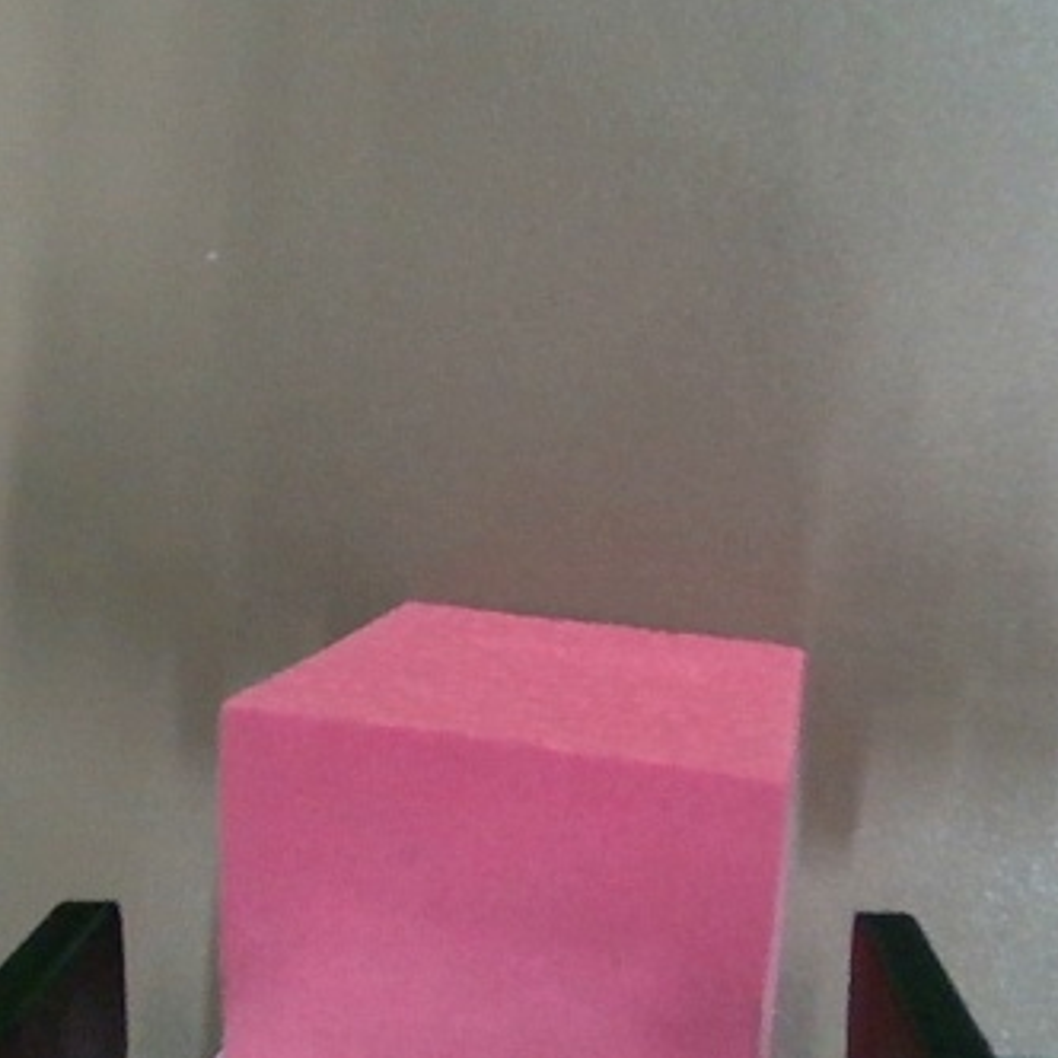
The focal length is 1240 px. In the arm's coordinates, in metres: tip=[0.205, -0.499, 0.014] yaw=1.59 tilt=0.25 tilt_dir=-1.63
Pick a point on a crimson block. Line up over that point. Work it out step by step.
Crimson block: at (498, 928)
Going straight down, the gripper lands at: (490, 974)
Error right in the picture ≈ 0.014 m
Error up in the picture ≈ 0.025 m
Picture right, in the arm's axes = (cos(yaw), sin(yaw)) = (cos(1.59), sin(1.59)) = (-0.019, 1.000)
Picture up, in the arm's axes = (-sin(yaw), cos(yaw)) = (-1.000, -0.019)
Move = error right × picture right + error up × picture up = 0.014 × (-0.019, 1.000) + 0.025 × (-1.000, -0.019) = (-0.025, 0.014) m
Goal = tip + move = (0.205, -0.499) + (-0.025, 0.014) = (0.180, -0.485) m
Distance to move = √((-0.025)² + 0.014²) = 0.029 m
Lined up before moving (within 0.02 m)? 0.029 ≥ 0.02, so no
